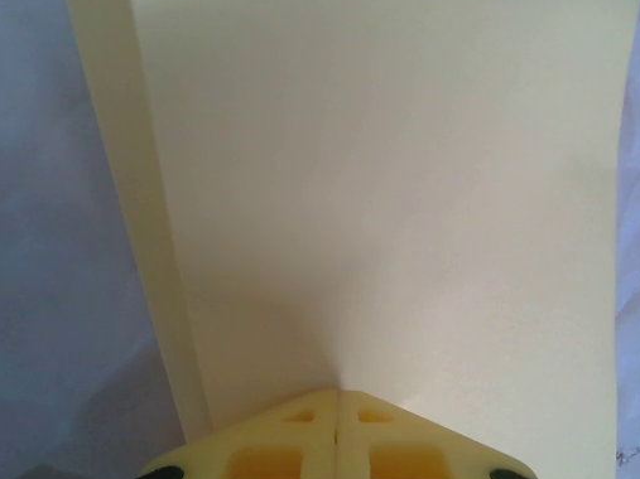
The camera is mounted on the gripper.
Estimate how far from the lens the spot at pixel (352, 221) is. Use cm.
Roughly 8.5 centimetres
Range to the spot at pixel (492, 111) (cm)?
Roughly 9.0 centimetres
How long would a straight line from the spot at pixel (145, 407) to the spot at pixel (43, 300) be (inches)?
Roughly 0.9 inches
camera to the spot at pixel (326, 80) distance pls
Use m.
Roughly 0.078 metres
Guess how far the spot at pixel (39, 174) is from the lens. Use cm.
Roughly 6.7 centimetres
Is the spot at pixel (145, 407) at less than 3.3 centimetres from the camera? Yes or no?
No
